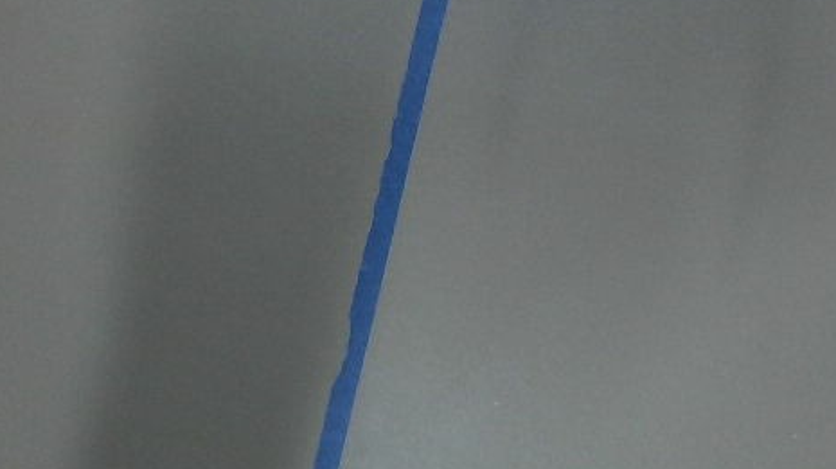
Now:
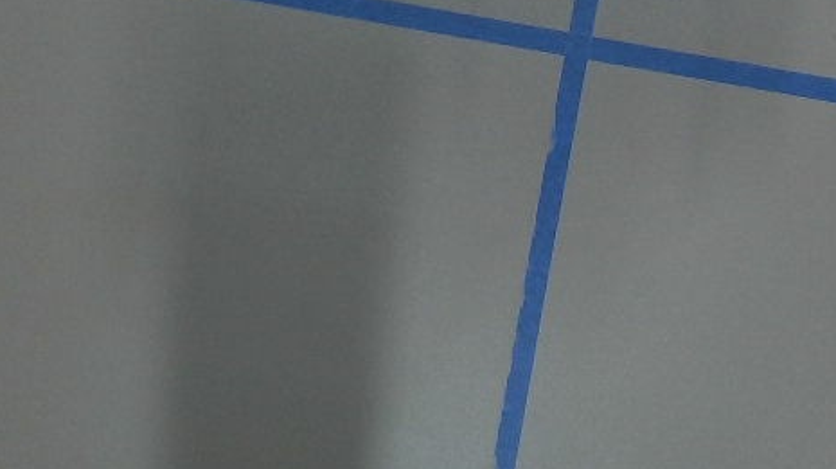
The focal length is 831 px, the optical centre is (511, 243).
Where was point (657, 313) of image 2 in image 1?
[534, 176]
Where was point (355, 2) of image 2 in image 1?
out of view
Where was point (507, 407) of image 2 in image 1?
[366, 267]
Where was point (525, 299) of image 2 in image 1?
[392, 150]
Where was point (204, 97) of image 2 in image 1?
out of view
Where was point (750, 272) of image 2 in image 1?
[638, 137]
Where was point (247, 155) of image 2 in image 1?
out of view
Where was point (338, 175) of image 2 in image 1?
[196, 1]
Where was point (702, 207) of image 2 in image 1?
[589, 63]
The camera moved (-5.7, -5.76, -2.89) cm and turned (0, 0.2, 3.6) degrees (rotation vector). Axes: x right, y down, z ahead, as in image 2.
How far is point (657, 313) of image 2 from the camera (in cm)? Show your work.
Same point in image 1: (534, 176)
Lens distortion: small
Corrected for the turn = (534, 176) rotated by (0, -0.2, -3.6) degrees = (527, 175)
Disparity in y = 175 - 313 = -138 px
Pixels from centre = 175 - 243 = -68 px
Depth = (focal length * move down - pixels from centre * move ahead) / disparity = (831 * (-5.76) - (-68) * (-2.89)) / (-138) = (-4786.56 - 196.52) / (-138) = -4983.08 / (-138) = 36.1 cm
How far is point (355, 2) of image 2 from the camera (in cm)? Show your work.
Same point in image 1: out of view, so can't triangulate
Depth by eye: about 35.0 cm
